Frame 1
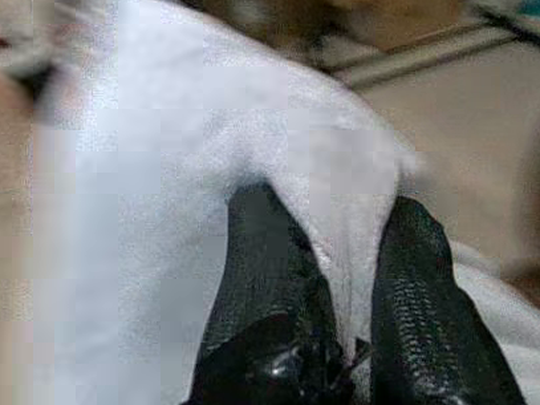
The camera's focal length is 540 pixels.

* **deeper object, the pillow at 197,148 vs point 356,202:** pillow at 197,148
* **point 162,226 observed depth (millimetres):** 114
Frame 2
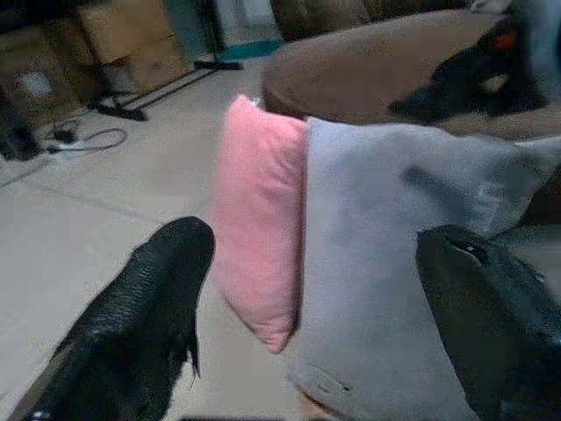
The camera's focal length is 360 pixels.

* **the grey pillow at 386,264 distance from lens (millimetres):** 390
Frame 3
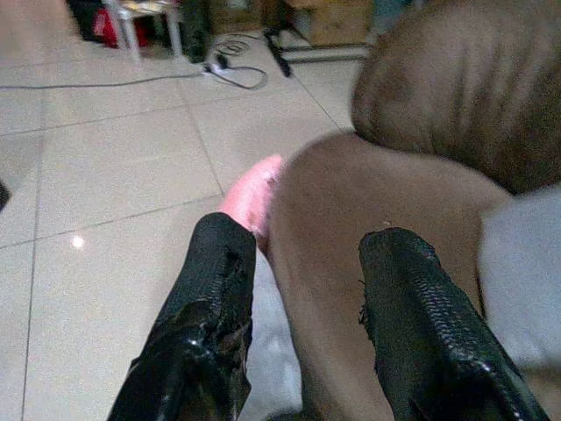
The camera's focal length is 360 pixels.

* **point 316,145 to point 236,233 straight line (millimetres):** 726
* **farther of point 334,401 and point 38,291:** point 38,291
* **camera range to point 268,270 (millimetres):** 597
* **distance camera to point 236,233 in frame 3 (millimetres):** 88
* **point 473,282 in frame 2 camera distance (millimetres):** 74
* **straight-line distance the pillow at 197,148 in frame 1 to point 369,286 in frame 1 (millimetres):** 52
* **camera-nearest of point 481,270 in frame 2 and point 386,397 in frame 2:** point 481,270 in frame 2
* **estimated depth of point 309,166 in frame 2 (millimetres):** 461
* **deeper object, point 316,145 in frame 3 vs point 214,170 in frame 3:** point 214,170 in frame 3
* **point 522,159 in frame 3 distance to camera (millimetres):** 687
